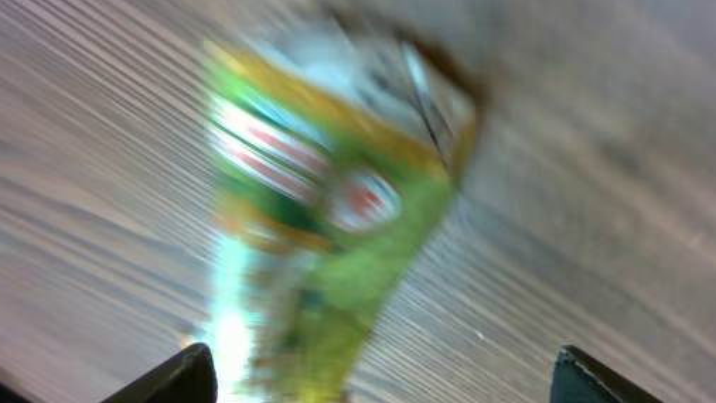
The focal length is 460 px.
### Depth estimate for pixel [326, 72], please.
around 10.5 cm

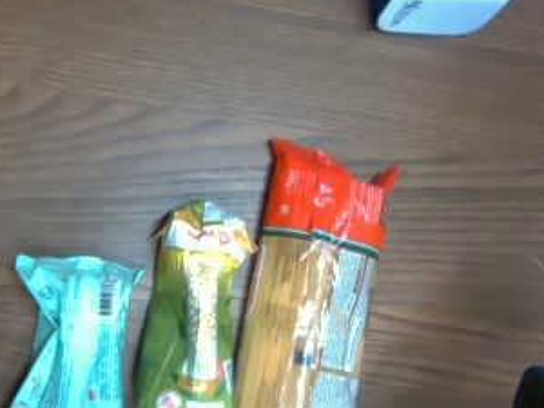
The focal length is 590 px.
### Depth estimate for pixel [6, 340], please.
around 35.7 cm

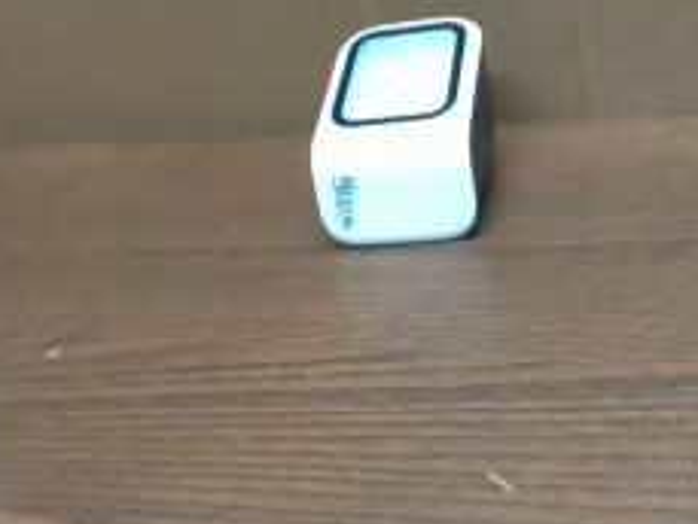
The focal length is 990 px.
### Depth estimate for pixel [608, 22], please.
around 61.0 cm

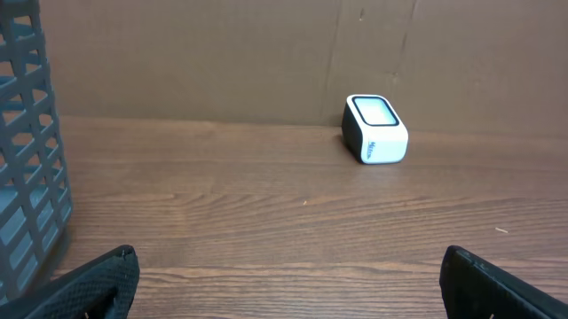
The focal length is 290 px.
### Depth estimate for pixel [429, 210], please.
around 41.1 cm

